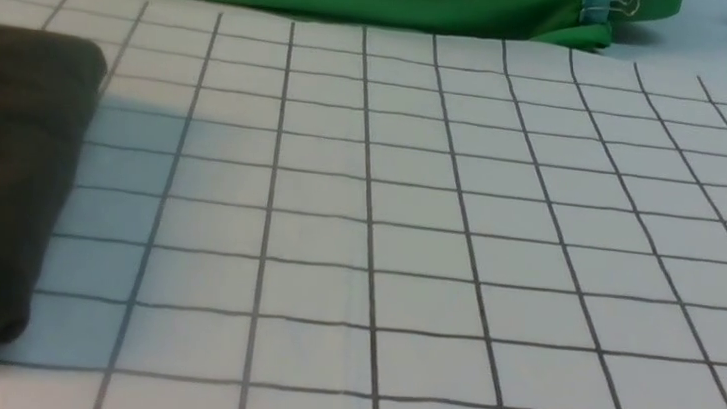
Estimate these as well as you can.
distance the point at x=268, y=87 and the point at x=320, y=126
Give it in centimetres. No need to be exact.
around 5 centimetres

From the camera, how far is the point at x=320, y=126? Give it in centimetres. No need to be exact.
around 51 centimetres

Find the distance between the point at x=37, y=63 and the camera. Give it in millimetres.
around 429 millimetres

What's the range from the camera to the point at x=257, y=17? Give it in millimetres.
around 632 millimetres

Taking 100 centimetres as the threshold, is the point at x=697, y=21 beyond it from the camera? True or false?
false

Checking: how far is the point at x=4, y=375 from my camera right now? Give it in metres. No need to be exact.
around 0.32 metres

